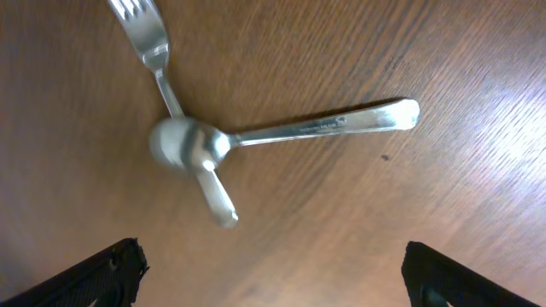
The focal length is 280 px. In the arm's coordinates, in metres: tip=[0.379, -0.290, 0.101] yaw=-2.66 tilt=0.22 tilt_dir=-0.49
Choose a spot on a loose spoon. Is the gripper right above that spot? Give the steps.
Loose spoon: at (281, 135)
Spot straight below the gripper: (290, 165)
Gap right in the picture ~ -0.006 m
Gap up in the picture ~ 0.022 m
Picture right, in the arm's axes = (cos(yaw), sin(yaw)) = (cos(-2.66), sin(-2.66)) = (-0.886, -0.463)
Picture up, in the arm's axes = (-sin(yaw), cos(yaw)) = (0.463, -0.886)
Move = gap right * picture right + gap up * picture up = -0.006 * (-0.886, -0.463) + 0.022 * (0.463, -0.886) = (0.016, -0.017) m
Target = tip + move = (0.379, -0.290) + (0.016, -0.017) = (0.395, -0.307) m
Length of the move = sqrt(0.016**2 + (-0.017)**2) = 0.023 m
Lined up (within 0.02 m)? 0.023 >= 0.02, so no
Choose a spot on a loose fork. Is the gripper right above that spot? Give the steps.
Loose fork: at (150, 43)
Spot straight below the gripper: (290, 165)
Gap right in the picture ~ -0.096 m
Gap up in the picture ~ 0.084 m
Picture right, in the arm's axes = (cos(yaw), sin(yaw)) = (cos(-2.66), sin(-2.66)) = (-0.886, -0.463)
Picture up, in the arm's axes = (-sin(yaw), cos(yaw)) = (0.463, -0.886)
Move = gap right * picture right + gap up * picture up = -0.096 * (-0.886, -0.463) + 0.084 * (0.463, -0.886) = (0.124, -0.030) m
Target = tip + move = (0.379, -0.290) + (0.124, -0.030) = (0.503, -0.320) m
Length of the move = sqrt(0.124**2 + (-0.030)**2) = 0.128 m
Lined up (within 0.02 m)? 0.128 >= 0.02, so no
